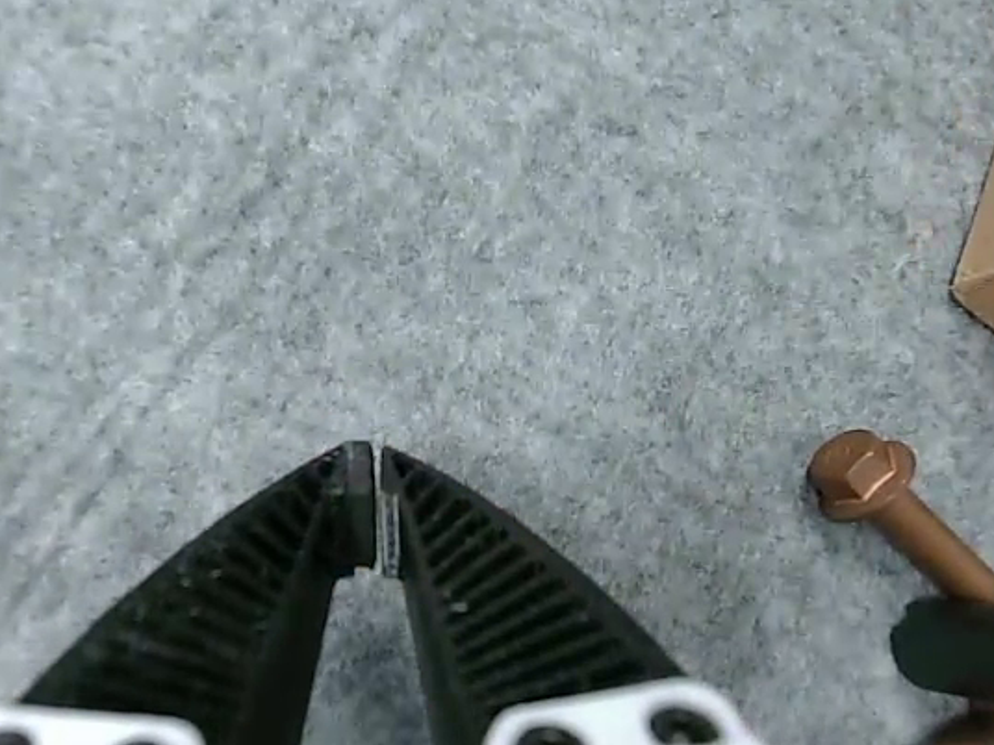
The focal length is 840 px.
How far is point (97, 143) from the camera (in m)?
0.163
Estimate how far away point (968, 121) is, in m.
0.195
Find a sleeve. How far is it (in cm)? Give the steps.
Location: (957, 643)
Endpoints: (952, 693), (965, 601)
Apparent size = sqrt((965 - 952)^2 + (693 - 601)^2) = 93 px
True size ≈ 1.6 cm
Distance from the camera = focal length * true size / apparent size = 840 * 1.6 / 93 = 14.5 cm
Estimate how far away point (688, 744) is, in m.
0.074
